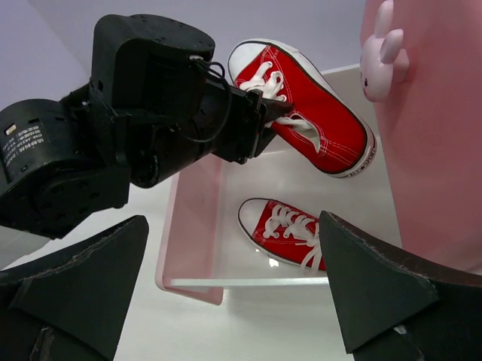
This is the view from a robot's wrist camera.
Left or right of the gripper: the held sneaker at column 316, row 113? Right
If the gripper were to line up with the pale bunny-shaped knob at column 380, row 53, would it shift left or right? Right
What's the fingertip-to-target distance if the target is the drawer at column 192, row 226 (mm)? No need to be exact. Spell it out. Three hundred two millimetres
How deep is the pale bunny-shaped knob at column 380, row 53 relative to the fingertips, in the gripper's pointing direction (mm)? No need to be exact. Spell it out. One hundred twenty-eight millimetres
